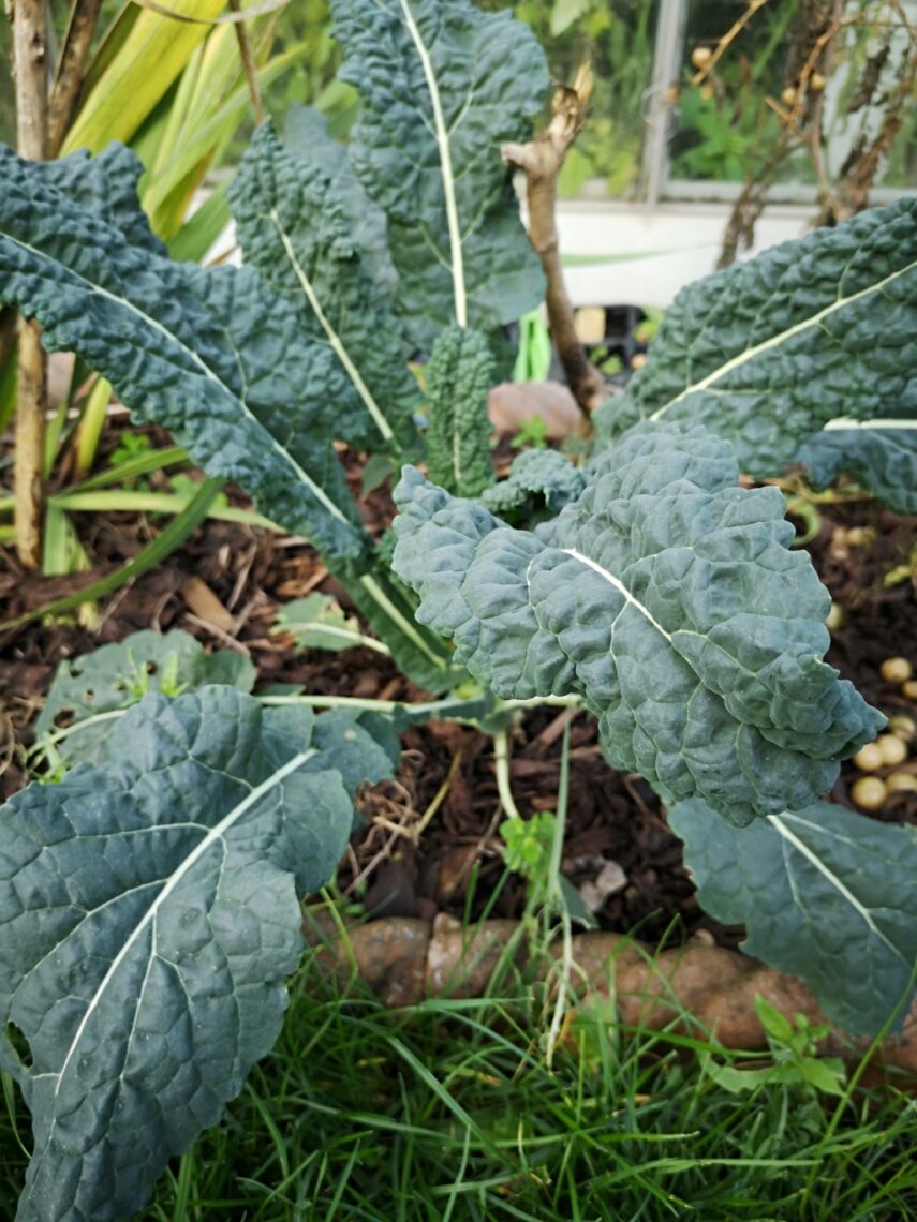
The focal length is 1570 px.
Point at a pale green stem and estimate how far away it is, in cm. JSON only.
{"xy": [559, 898], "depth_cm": 80.8}
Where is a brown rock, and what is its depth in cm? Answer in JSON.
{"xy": [533, 404], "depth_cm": 116.1}
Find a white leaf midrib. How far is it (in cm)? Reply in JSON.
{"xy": [174, 883], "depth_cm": 70.4}
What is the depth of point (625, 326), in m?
1.28
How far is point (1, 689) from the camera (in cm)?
94.0
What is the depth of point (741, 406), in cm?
79.0
